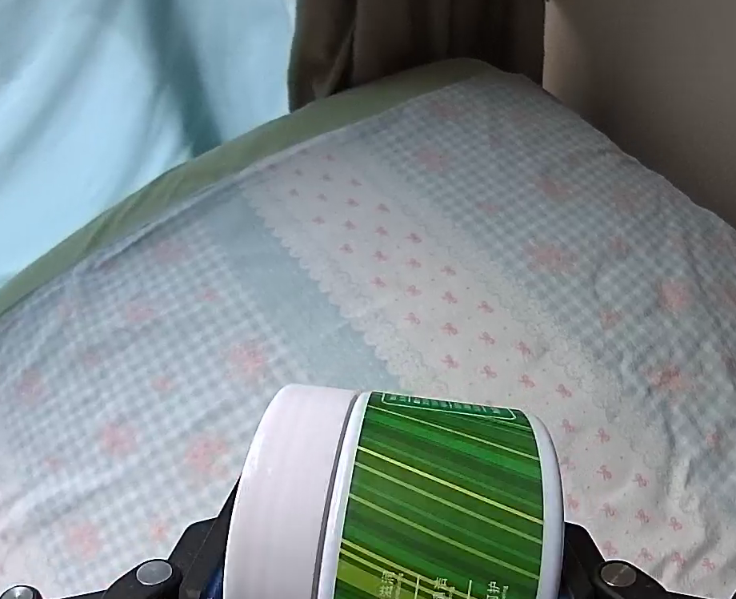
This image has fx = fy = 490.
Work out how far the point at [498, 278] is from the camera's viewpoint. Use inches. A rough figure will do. 21 inches
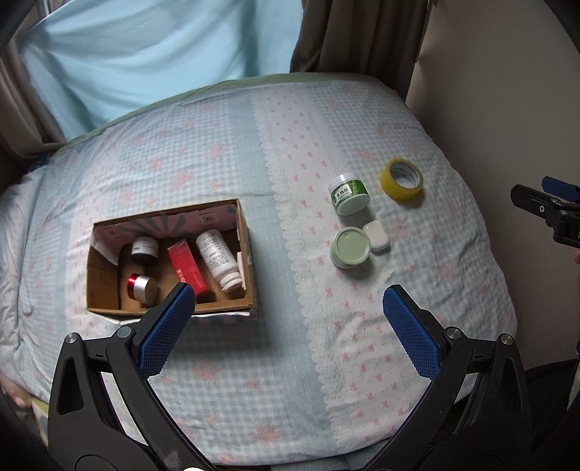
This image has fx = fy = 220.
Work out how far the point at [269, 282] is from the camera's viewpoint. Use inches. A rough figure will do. 15 inches
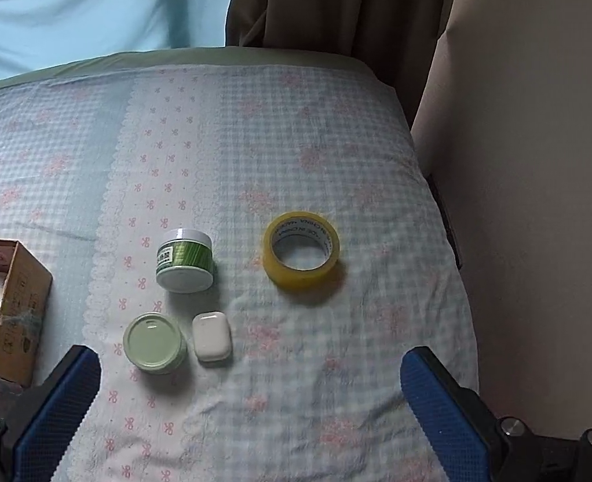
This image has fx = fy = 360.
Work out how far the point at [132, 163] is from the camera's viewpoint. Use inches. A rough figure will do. 20 inches
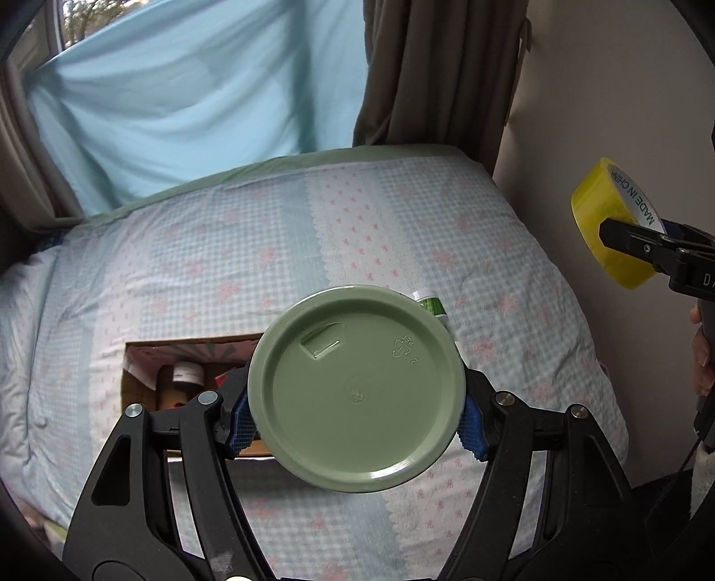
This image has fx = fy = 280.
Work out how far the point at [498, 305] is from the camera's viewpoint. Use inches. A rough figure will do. 19 inches
